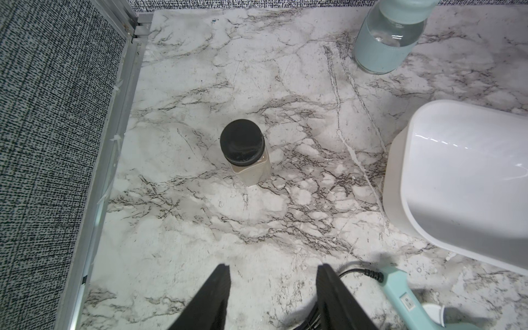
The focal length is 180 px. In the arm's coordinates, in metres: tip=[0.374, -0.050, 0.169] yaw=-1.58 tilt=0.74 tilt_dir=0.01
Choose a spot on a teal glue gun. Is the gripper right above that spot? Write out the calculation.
Teal glue gun: pixel (399, 294)
Going straight down, the gripper lands at: (272, 242)
Error right in the picture ≈ 0.148 m
Error up in the picture ≈ -0.052 m
Picture right, in the arm's axes = (cos(yaw), sin(yaw)) = (cos(-1.58), sin(-1.58)) = (-0.009, -1.000)
Picture up, in the arm's axes = (-sin(yaw), cos(yaw)) = (1.000, -0.009)
Move = error right × picture right + error up × picture up = 0.148 × (-0.009, -1.000) + (-0.052) × (1.000, -0.009) = (-0.053, -0.148) m
Goal = tip + move = (0.374, -0.050) + (-0.053, -0.148) = (0.321, -0.198) m
Distance to move = √((-0.053)² + (-0.148)²) = 0.157 m
Lined up (within 0.02 m)? 0.157 ≥ 0.02, so no
